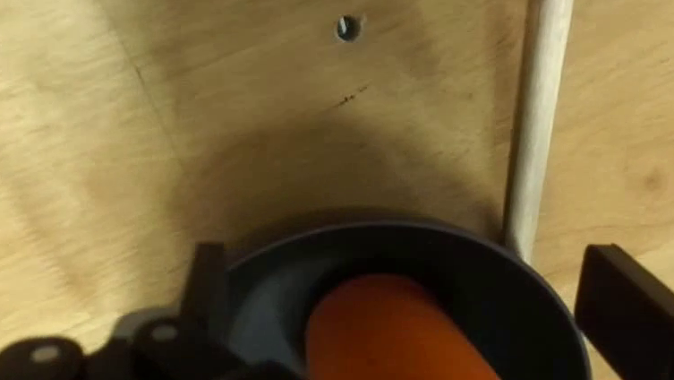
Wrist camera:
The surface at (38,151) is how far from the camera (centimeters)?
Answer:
24.5 cm
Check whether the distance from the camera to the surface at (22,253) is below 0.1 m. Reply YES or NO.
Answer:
NO
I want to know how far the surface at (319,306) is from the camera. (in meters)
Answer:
0.268 m
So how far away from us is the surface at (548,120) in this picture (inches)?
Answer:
10.5 in
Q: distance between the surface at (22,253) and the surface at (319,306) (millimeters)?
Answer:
122 mm
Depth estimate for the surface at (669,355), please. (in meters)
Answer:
0.131 m
